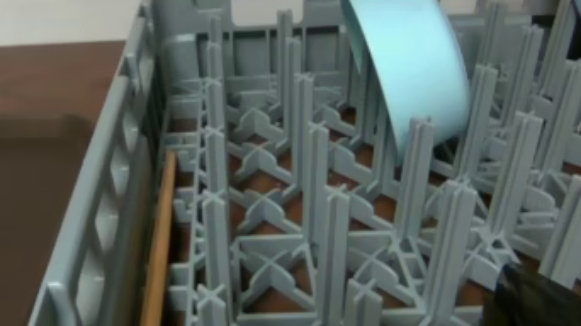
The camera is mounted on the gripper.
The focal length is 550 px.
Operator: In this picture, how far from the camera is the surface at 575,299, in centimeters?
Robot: 8.8 cm.
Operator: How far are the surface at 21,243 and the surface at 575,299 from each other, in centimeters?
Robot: 32.2 cm.
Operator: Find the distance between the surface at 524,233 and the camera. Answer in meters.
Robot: 0.341 m.
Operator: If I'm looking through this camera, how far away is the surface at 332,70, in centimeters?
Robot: 48.7 cm.
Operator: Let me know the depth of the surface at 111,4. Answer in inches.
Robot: 22.3 in.
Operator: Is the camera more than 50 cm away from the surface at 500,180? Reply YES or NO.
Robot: NO.
